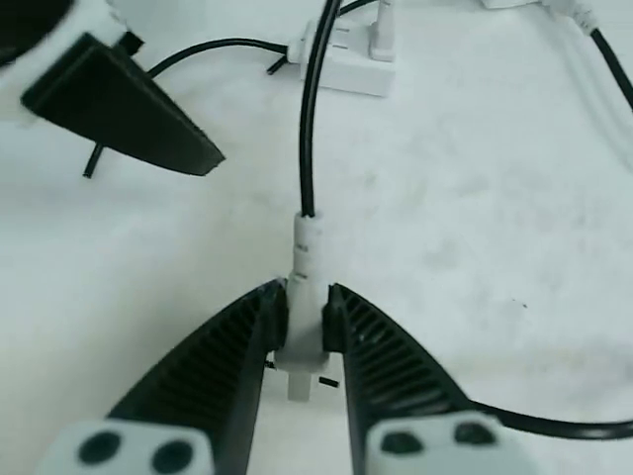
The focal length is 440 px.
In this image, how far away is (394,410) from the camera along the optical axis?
8.5 centimetres

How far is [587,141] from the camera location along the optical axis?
0.219 metres

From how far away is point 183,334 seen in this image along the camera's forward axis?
0.558 ft

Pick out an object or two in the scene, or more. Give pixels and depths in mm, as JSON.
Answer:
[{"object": "white two-prong plug", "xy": [308, 252], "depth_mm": 129}, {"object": "white outlet socket", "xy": [341, 64], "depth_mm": 199}]

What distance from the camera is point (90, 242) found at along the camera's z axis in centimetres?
18.1

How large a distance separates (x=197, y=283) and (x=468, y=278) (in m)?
0.111

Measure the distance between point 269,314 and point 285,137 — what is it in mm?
111

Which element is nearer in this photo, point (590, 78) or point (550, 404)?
point (550, 404)

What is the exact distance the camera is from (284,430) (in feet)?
0.524

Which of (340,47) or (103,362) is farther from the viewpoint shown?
(340,47)

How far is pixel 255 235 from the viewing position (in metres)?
0.188

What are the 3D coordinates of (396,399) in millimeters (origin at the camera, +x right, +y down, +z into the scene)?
(14, 32, 88)

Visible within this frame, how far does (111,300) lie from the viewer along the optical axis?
173 mm

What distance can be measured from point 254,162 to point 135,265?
0.067m

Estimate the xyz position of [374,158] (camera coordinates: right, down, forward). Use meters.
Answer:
(0.022, -0.037, 0.207)

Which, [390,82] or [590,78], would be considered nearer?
[390,82]

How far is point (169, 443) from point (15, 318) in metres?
0.132

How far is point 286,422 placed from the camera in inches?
6.33
